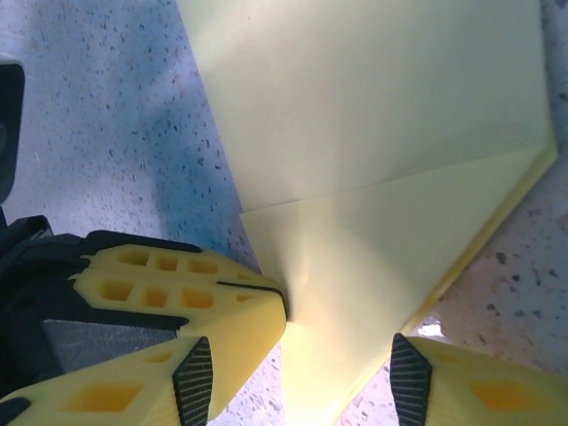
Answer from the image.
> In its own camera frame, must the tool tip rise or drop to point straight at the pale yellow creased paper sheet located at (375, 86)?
In the camera picture, the jaws need to travel toward the pale yellow creased paper sheet by going up.
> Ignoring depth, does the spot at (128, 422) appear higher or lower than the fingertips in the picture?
In the picture, the spot at (128, 422) appears lower than the fingertips.
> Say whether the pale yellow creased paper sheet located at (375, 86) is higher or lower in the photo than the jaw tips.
In the photo, the pale yellow creased paper sheet located at (375, 86) appears higher than the jaw tips.
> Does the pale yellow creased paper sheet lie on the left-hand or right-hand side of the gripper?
To reach the pale yellow creased paper sheet, the hand has to go right.
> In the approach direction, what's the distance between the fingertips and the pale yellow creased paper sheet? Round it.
Looking down the gripper's axis, the fingertips are behind the pale yellow creased paper sheet by 3cm.
